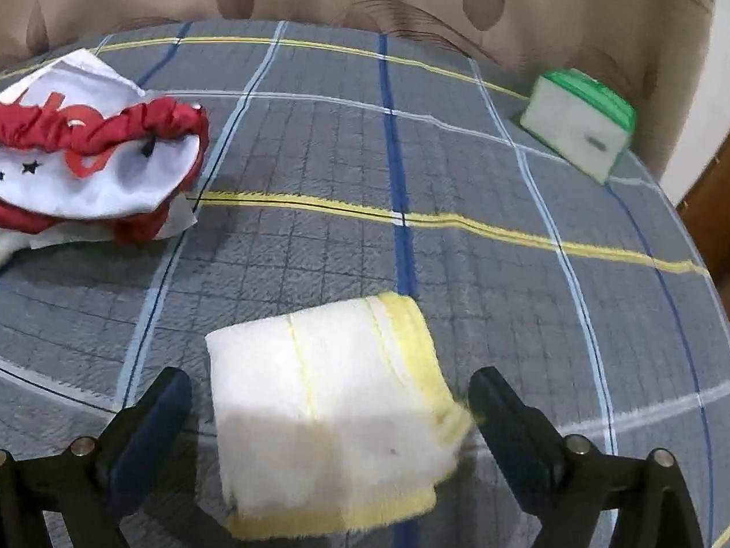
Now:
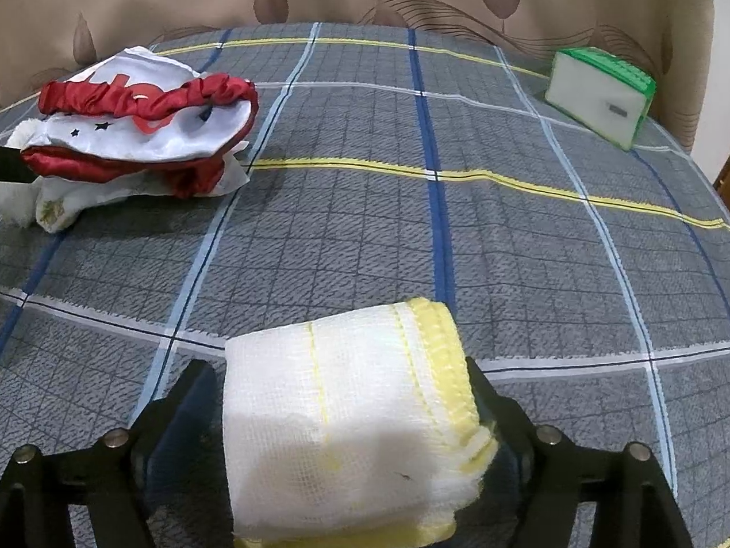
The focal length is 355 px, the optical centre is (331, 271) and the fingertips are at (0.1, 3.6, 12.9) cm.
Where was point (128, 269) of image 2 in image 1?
[69, 326]
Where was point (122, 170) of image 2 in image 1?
[53, 221]
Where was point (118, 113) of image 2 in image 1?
[50, 147]
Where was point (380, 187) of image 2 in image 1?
[342, 235]
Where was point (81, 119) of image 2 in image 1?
[9, 155]
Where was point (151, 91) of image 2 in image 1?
[89, 115]
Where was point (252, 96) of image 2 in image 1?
[202, 129]
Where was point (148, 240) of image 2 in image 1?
[88, 290]
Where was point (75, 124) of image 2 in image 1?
[1, 162]
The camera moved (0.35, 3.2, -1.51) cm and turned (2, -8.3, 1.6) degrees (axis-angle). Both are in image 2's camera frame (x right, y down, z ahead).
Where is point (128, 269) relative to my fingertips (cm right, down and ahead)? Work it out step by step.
Match in image 1: (69, 326)
Lens distortion: too large to triangulate
Depth: about 15.1 cm
Right of the camera: about -9.8 cm
Down from the camera: about -0.1 cm
Offset = (right, down, depth) - fingertips = (-9.8, -0.1, 15.1) - (0.1, 3.6, 12.9) = (-9.9, -3.7, 2.2) cm
Between the fingers? no
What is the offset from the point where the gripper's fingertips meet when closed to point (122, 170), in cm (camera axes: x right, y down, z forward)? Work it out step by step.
Match in image 1: (53, 221)
Lens distortion: too large to triangulate
Depth: about 13.2 cm
Right of the camera: about -9.2 cm
Down from the camera: about -4.4 cm
Offset = (right, down, depth) - fingertips = (-9.2, -4.4, 13.2) - (0.1, 3.6, 12.9) = (-9.3, -8.0, 0.3) cm
Between the fingers? no
